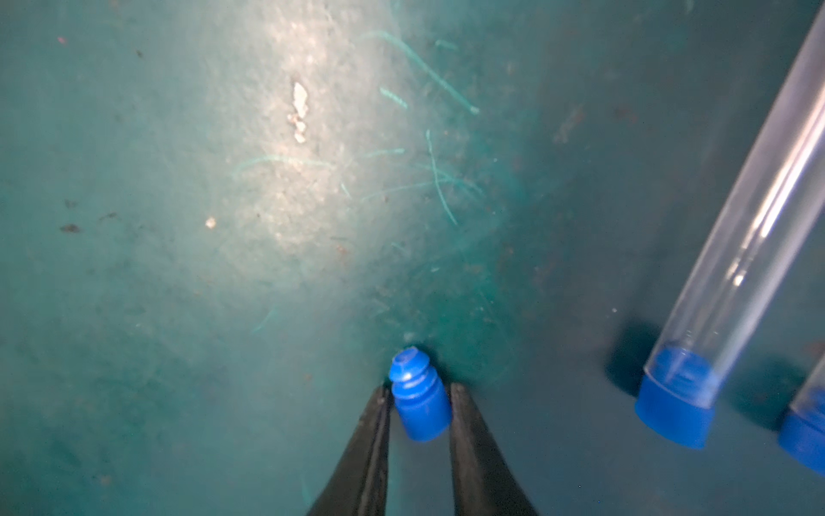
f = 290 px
Prompt: Work out how much the end effector should move sideways and vertically to point at the tube at column 703, row 355. Use m. Positive means right and up.
Response: [+0.087, +0.020]

Prompt: State the distance between the gripper fingertips and the blue stopper at column 419, row 393. Use m.
Response: 0.014

